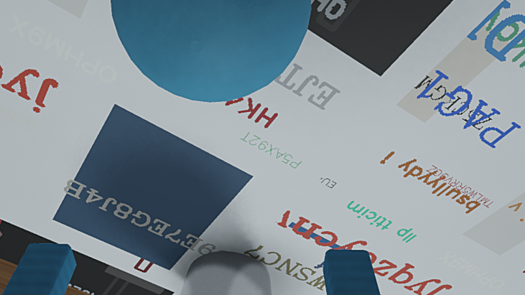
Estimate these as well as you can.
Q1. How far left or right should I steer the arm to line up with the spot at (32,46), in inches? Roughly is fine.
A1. From here, 4 in left.

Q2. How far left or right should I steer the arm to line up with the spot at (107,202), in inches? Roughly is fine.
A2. From here, 3 in left.

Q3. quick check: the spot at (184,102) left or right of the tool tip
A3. Easy: left.

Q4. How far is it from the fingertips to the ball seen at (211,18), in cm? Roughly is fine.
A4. My estimate: 6 cm.

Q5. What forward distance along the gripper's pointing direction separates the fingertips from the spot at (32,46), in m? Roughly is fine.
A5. Around 0.12 m forward.

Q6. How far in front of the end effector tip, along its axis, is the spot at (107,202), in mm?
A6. 125 mm more.

